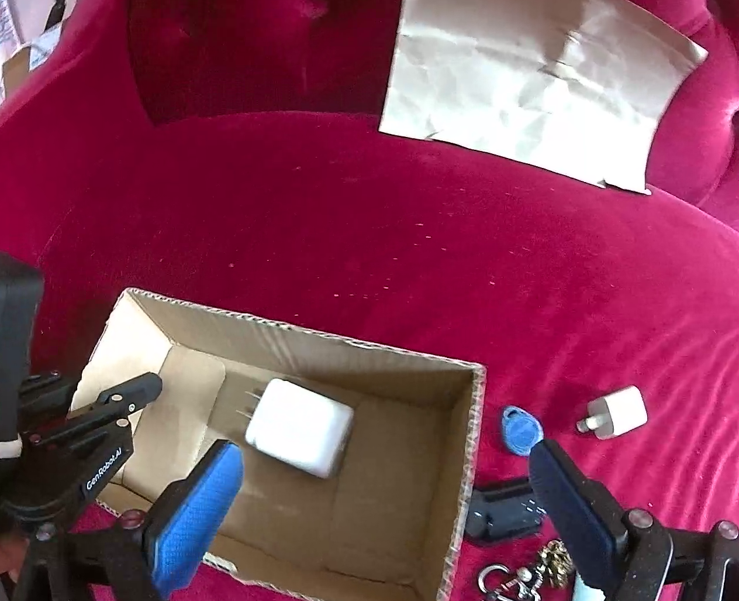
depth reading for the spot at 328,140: 34 centimeters
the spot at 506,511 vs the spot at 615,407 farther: the spot at 615,407
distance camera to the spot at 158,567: 5 centimeters
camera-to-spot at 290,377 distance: 21 centimeters
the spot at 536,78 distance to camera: 29 centimeters
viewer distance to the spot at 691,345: 22 centimeters
